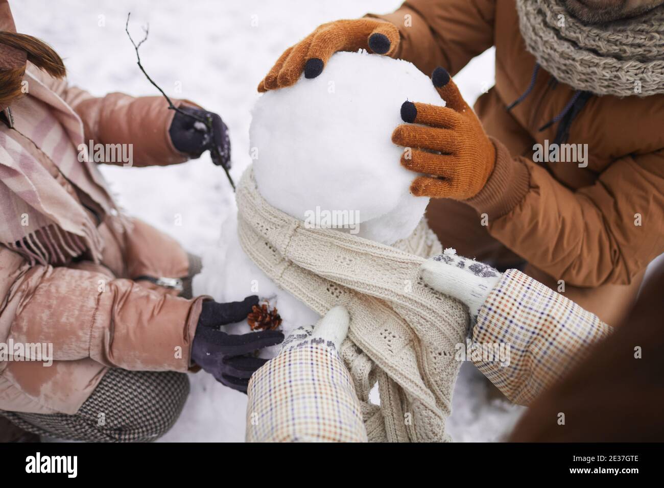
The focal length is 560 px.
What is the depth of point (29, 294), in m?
0.75
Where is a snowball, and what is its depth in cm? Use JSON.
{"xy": [342, 145], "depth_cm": 61.0}
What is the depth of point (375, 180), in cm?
61.7
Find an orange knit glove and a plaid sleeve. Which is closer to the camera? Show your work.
Orange knit glove: pixel (330, 45), depth ≈ 67.5 cm
Plaid sleeve: pixel (531, 336), depth ≈ 60.9 cm
Depths: 60.9 < 67.5
Closer: plaid sleeve
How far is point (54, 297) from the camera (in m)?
0.74
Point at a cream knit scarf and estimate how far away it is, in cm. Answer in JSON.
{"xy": [376, 309], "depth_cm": 69.5}
